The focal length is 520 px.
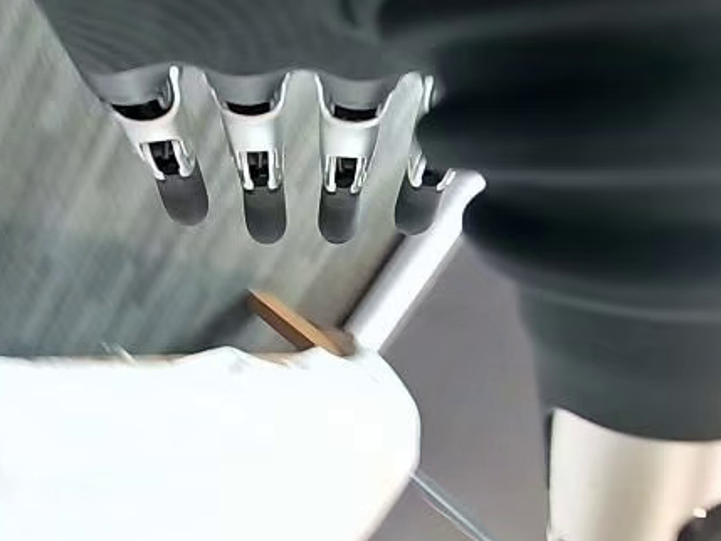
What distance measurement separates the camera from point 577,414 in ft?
0.290

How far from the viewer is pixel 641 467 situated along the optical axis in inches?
3.39

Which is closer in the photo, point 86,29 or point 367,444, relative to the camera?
point 86,29

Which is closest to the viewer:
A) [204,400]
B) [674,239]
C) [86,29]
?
[674,239]

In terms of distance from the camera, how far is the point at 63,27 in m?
0.088

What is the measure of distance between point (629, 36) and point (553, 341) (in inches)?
1.74

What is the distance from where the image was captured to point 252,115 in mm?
144

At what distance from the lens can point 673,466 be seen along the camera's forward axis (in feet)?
0.274

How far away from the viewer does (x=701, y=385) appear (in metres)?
0.073

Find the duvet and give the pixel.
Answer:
[42,533]

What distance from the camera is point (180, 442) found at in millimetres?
440

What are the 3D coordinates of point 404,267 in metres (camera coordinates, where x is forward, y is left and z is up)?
(1.458, -0.118, 0.003)

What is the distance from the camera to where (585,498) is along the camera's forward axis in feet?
0.319

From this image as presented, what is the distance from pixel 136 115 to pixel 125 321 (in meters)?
0.901

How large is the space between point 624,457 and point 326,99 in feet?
0.347

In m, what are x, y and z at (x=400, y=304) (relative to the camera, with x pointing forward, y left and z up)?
(1.512, -0.115, -0.102)

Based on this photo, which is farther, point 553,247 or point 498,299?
point 498,299

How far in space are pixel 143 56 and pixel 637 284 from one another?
0.082 metres
